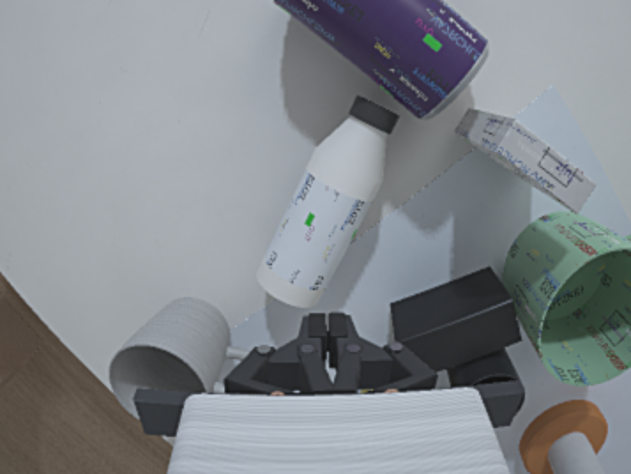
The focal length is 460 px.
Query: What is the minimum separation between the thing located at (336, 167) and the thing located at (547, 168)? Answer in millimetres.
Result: about 42 millimetres
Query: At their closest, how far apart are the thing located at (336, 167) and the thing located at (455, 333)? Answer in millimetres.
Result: about 53 millimetres
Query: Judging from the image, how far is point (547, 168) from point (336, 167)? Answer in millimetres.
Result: about 120 millimetres
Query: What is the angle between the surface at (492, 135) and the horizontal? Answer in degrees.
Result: about 90 degrees
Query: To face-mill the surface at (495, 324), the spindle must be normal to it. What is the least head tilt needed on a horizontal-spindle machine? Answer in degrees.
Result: about 90 degrees
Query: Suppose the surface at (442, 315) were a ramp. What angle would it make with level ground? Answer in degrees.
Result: about 89 degrees
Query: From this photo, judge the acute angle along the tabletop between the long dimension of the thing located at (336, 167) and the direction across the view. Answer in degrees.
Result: about 65 degrees
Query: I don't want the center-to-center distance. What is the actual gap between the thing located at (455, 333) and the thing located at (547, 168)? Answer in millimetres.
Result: about 69 millimetres
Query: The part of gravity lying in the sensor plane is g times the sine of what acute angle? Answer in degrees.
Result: about 19 degrees
